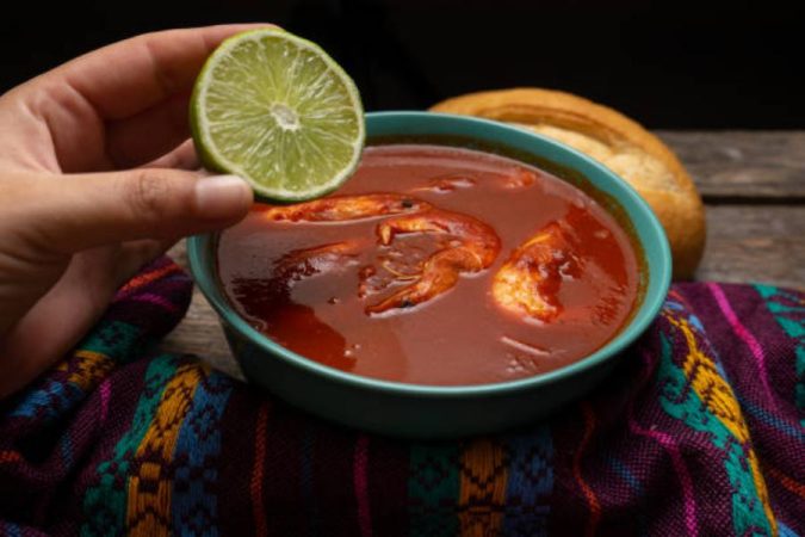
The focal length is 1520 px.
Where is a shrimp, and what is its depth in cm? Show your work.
Position in the image: (346, 208)
Edge pixels: (265, 214), (427, 203)
Apparent span = √((427 − 265)² + (214 − 203)²) = 162 px
True span ≈ 5.4 cm
Distance = focal length × true span / apparent span = 1520 × 5.4 / 162 = 50.7 cm
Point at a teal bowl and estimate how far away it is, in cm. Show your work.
Position in the image: (452, 399)
Edge pixels: (266, 388), (652, 216)
Apparent span = √((652 − 266)² + (388 − 216)²) = 423 px
True span ≈ 12.5 cm
Distance = focal length × true span / apparent span = 1520 × 12.5 / 423 = 44.9 cm
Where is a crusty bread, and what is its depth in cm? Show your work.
Position in the image: (607, 150)
Edge pixels: (471, 93), (703, 220)
Apparent span = √((703 − 471)² + (220 − 93)²) = 264 px
True span ≈ 11.2 cm
Distance = focal length × true span / apparent span = 1520 × 11.2 / 264 = 64.5 cm
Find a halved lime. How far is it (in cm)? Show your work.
Position in the image: (277, 116)
Edge pixels: (206, 61), (351, 173)
Apparent span = √((351 − 206)² + (173 − 61)²) = 183 px
True span ≈ 5.4 cm
Distance = focal length × true span / apparent span = 1520 × 5.4 / 183 = 44.9 cm
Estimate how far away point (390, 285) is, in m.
0.476
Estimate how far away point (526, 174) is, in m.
0.538
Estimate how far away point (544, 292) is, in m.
0.477
